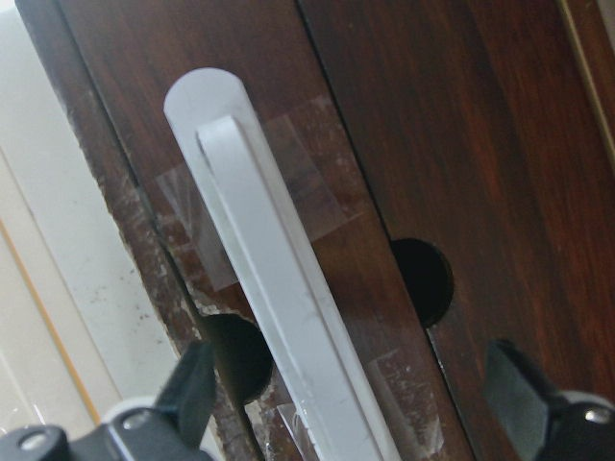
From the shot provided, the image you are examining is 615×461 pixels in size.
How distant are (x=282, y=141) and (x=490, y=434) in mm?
149

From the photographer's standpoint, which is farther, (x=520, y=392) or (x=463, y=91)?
(x=463, y=91)

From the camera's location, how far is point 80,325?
6.77 inches

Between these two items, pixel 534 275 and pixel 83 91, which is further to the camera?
pixel 534 275

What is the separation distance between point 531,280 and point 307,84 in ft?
0.394

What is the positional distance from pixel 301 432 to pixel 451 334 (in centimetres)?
7.1

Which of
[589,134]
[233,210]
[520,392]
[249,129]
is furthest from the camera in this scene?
[589,134]

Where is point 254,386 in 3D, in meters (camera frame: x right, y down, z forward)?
(-0.024, 0.062, 0.176)

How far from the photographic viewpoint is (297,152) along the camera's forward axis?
0.171 m

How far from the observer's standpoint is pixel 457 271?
181 mm

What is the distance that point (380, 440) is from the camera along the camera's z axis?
0.152 metres

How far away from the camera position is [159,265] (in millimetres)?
167

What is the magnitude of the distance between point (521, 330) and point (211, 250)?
130 mm

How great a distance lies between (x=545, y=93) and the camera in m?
0.179

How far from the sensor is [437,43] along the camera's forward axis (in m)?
0.173

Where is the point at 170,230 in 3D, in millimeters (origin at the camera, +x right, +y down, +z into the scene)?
(-54, 1, 167)

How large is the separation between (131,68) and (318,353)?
120 mm

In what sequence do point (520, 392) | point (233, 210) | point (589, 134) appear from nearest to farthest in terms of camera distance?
point (520, 392), point (233, 210), point (589, 134)

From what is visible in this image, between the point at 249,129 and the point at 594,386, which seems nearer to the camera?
the point at 249,129

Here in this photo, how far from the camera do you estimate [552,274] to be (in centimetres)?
18.6

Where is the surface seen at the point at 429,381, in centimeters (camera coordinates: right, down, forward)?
(4.6, 6.2, 18.3)

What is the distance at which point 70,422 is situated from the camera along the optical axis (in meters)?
0.175

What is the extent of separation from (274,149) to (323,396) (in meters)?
0.089
